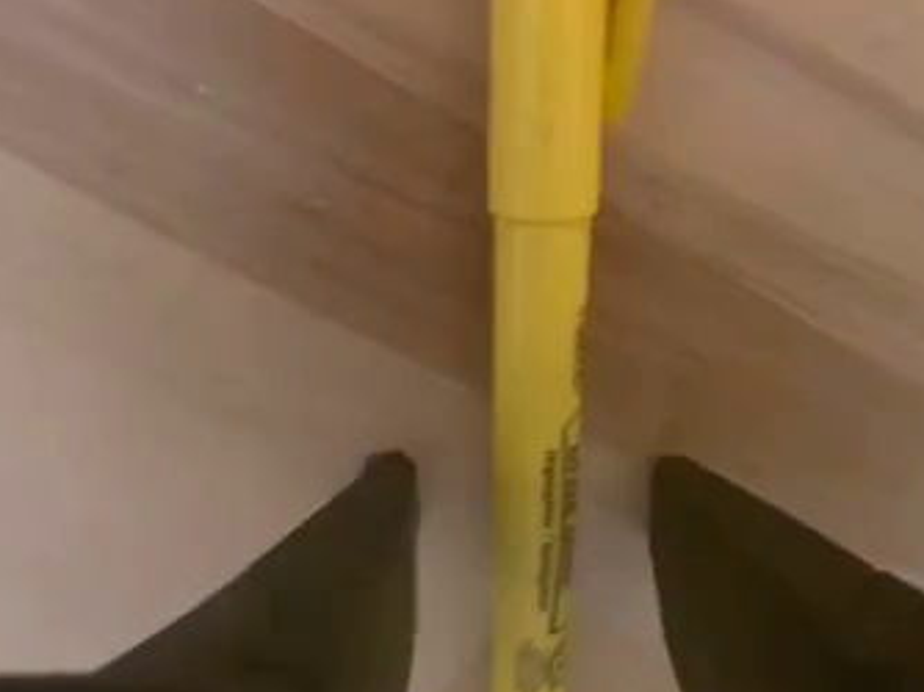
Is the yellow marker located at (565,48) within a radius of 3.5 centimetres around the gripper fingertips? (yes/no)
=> No.
